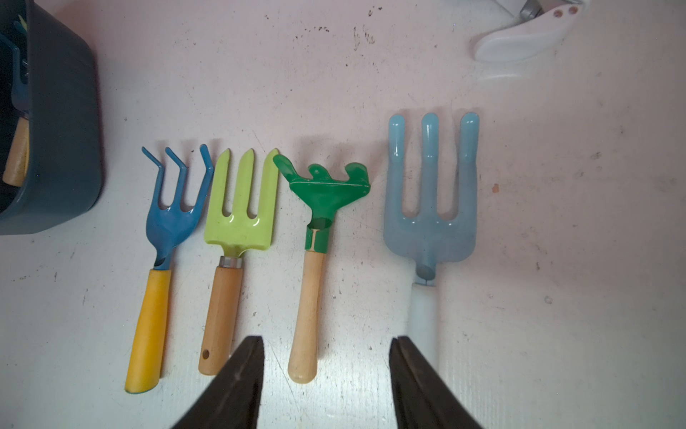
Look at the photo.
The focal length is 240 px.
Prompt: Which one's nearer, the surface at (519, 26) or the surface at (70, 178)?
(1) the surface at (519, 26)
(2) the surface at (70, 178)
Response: (1) the surface at (519, 26)

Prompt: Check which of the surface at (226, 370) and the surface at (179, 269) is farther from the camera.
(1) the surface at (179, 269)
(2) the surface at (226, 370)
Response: (1) the surface at (179, 269)

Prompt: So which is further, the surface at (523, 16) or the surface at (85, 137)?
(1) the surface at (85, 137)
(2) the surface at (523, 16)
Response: (1) the surface at (85, 137)

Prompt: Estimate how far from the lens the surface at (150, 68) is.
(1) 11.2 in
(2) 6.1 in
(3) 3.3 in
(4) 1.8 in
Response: (1) 11.2 in

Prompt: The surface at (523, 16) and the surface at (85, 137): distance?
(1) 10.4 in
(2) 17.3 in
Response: (2) 17.3 in

